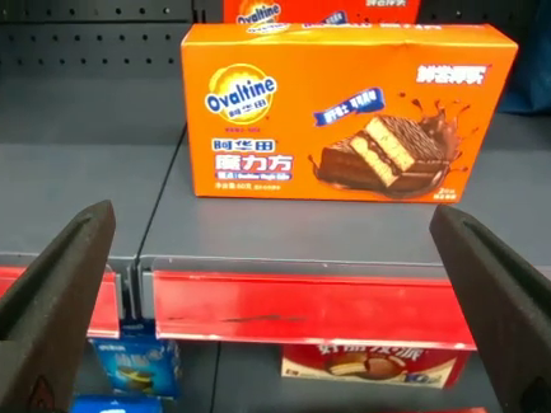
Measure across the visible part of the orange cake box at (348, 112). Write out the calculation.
Actual size ~ 17.5 cm
Edges: (187, 111), (492, 113)
Size in the image = sqrt((492 - 187)**2 + (113 - 111)**2) = 305 px
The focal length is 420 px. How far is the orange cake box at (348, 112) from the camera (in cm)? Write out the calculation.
Distance from the camera = focal length * actual size / size in the image = 420 * 17.5 / 305 = 24.1 cm
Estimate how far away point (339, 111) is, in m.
0.240
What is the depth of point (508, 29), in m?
0.427
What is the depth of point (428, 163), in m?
0.257
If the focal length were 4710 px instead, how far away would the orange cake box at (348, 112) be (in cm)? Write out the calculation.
Distance from the camera = focal length * actual size / size in the image = 4710 * 17.5 / 305 = 270.2 cm
